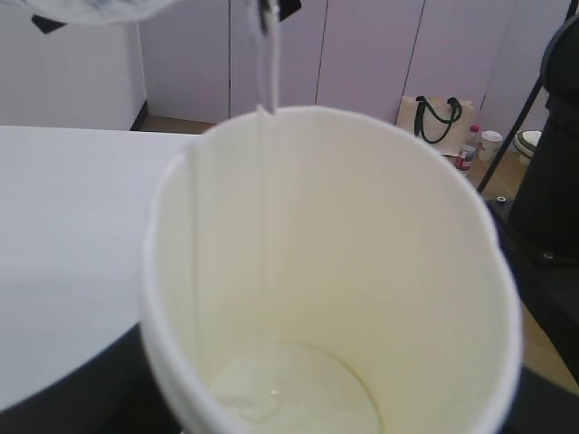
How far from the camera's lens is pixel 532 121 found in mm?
2122

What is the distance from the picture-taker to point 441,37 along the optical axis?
1.979 m

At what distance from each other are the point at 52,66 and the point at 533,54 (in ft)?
6.427

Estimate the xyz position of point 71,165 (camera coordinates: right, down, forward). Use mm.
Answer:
(-202, -34, 417)

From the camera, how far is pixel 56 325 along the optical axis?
10.46 inches

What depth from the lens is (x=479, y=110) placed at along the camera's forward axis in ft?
7.188

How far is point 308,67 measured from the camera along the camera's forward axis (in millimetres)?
1985

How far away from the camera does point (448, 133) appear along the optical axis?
7.253 feet

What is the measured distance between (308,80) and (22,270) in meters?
1.838

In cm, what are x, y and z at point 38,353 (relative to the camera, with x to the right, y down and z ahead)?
(-13.9, 8.4, 24.9)

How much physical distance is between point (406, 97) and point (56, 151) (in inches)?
75.02

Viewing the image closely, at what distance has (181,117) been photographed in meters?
2.087

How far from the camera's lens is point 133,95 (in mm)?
1839

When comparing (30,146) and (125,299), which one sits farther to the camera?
(30,146)

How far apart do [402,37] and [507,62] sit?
0.529 m

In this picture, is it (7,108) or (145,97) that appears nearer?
(7,108)

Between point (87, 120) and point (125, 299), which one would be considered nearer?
point (125, 299)
